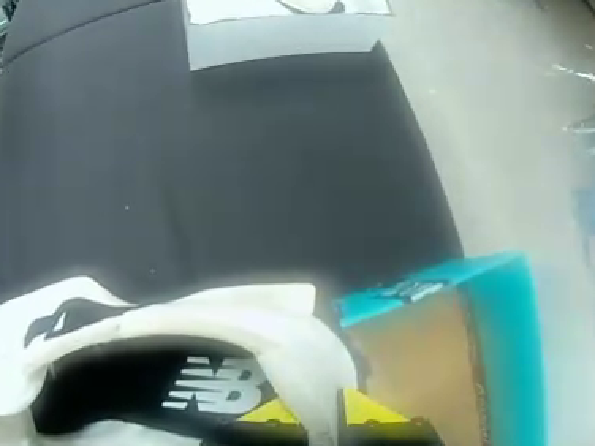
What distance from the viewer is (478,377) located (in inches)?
16.38

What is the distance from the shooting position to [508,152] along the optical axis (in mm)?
1527

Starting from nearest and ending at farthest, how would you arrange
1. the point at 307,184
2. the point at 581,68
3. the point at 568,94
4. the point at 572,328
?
the point at 307,184 < the point at 572,328 < the point at 568,94 < the point at 581,68

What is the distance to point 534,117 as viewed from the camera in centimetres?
164.2

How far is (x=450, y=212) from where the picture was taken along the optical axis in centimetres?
47.4

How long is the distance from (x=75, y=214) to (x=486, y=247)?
1550mm

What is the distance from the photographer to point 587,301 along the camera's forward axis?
4.882ft

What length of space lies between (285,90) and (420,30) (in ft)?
5.227

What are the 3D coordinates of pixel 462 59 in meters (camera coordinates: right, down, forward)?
(0.916, -0.984, 1.599)

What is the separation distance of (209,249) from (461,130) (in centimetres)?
149.8

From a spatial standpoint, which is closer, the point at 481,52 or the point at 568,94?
the point at 481,52

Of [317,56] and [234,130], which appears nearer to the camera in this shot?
[234,130]

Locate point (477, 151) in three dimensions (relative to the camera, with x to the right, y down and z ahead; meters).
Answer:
(0.883, -0.387, 1.479)

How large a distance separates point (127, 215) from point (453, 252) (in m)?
0.460

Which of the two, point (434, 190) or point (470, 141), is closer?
point (434, 190)

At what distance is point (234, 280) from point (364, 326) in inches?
6.89

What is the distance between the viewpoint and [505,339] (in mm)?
353

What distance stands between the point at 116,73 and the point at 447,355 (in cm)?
65.4

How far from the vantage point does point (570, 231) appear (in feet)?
5.043

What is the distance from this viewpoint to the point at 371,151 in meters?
0.468

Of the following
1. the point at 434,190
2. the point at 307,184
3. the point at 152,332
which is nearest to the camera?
the point at 152,332

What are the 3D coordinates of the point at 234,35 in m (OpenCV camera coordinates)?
(-0.088, -0.253, 0.394)

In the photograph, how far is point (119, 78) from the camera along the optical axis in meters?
0.422
